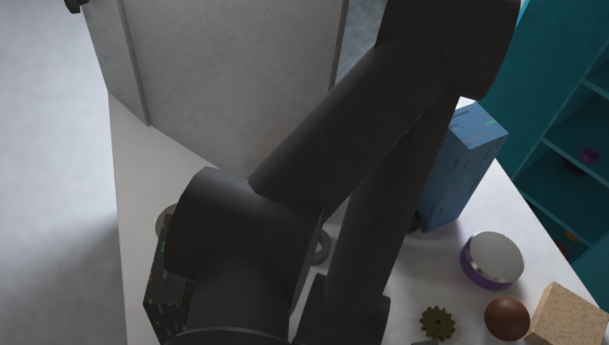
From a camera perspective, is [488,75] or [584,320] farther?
[584,320]

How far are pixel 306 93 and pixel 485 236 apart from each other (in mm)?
356

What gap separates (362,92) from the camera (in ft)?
0.938

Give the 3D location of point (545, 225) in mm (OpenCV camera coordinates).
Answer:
(920, 204, 1792)

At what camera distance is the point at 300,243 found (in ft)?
0.843

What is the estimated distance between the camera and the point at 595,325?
0.624 m

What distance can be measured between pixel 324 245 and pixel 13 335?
3.920 feet

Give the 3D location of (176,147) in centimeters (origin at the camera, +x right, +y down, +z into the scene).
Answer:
(-21.3, -4.2, 79.2)

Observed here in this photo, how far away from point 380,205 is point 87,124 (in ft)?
6.031

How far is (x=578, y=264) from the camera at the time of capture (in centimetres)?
138.3

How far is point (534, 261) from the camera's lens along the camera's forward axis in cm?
71.2

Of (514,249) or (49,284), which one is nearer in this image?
(514,249)

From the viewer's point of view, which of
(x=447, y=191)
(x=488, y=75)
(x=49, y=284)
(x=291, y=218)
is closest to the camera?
(x=291, y=218)

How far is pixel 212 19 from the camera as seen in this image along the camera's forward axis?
553 mm

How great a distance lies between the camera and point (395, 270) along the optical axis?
2.239ft

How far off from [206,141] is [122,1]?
226mm

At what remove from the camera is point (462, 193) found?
67.7 cm

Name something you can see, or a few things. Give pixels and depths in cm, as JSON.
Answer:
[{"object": "box", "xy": [459, 165], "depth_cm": 59.9}, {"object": "gear", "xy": [433, 327], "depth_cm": 62.4}, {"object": "ball", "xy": [507, 319], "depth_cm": 59.4}]
